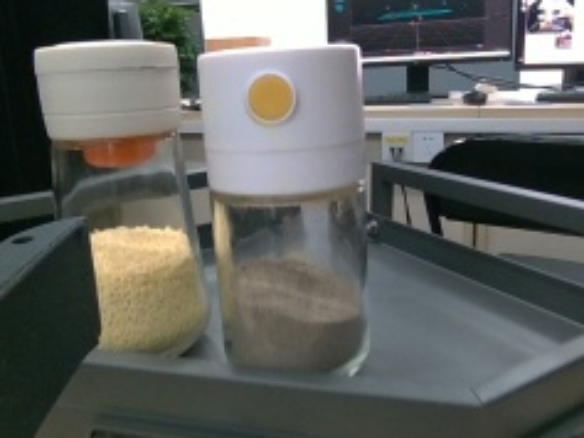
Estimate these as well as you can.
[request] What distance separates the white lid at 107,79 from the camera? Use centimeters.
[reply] The camera is 21.7 centimeters from the white lid at 107,79.
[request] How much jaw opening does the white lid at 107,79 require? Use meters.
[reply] Roughly 0.038 meters.
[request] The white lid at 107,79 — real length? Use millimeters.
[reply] Roughly 58 millimeters.
